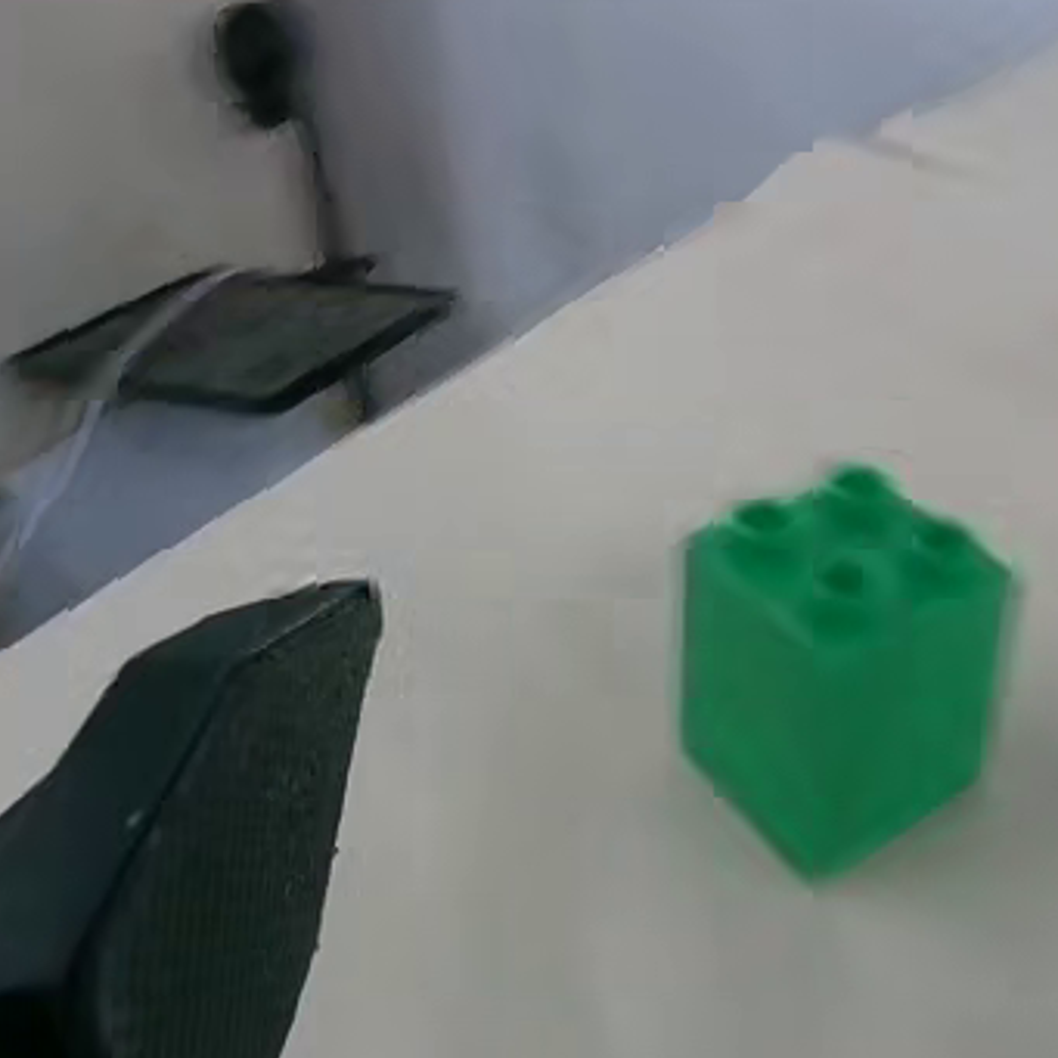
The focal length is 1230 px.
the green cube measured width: 5.1 centimeters.
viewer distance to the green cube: 14.7 centimeters.
